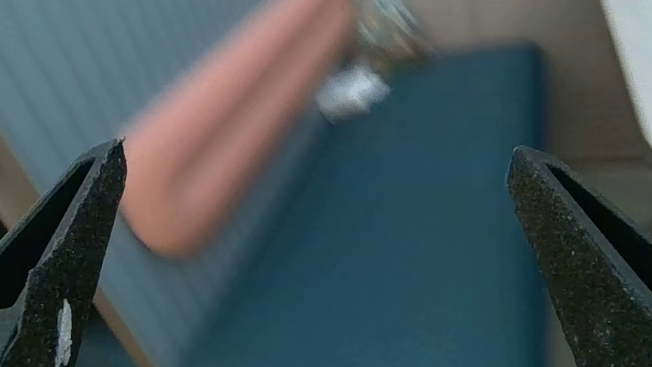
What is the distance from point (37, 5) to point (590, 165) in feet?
5.375

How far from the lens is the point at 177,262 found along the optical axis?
0.741 metres

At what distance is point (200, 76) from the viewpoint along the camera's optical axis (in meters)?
0.794

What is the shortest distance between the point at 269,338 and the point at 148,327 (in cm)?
17.6

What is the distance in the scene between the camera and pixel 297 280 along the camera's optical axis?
2.781 ft

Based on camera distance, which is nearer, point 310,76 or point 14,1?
point 14,1

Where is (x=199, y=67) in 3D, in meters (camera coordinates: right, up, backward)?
(-0.210, 0.189, -0.809)

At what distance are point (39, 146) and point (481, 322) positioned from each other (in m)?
0.589

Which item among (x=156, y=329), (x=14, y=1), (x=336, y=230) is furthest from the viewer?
(x=336, y=230)

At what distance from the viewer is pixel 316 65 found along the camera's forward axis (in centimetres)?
121.1

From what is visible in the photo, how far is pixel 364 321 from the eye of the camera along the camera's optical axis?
2.448 ft

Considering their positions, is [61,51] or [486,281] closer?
[61,51]

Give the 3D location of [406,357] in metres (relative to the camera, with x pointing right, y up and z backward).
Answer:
(0.099, -0.224, -0.680)

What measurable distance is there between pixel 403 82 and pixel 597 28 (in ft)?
1.805

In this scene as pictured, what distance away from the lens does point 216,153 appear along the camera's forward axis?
2.599 feet

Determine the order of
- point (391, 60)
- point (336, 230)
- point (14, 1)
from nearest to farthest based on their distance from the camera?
point (14, 1), point (336, 230), point (391, 60)

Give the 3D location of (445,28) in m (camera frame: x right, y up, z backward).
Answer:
(0.350, 0.468, -1.588)

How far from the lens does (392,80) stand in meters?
1.455

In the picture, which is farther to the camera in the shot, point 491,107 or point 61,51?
point 491,107

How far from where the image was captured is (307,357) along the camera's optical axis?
71.1 cm

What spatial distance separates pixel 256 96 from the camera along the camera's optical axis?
94.1cm

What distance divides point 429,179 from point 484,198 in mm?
121

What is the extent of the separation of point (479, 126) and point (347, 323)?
1.887 ft
